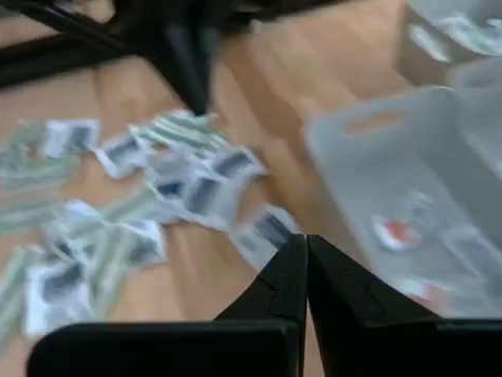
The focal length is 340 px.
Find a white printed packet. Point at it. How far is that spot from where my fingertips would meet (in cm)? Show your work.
Where the fingertips would meet: pixel (309, 246), depth ~ 10.9 cm
White printed packet: pixel (260, 237), depth ~ 29.0 cm
Ahead = object depth - fingertip depth = 29.0 - 10.9 = 18.1 cm
Right of the fingertips ~ -2.4 cm
Down from the fingertips ~ 2.3 cm
Straight-line distance = sqrt(ahead**2 + right**2 + down**2) = sqrt(18.1**2 + (-2.4)**2 + 2.3**2) = 18.4 cm
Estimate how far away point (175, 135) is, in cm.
35.8
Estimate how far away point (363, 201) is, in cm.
30.6
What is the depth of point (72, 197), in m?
0.319
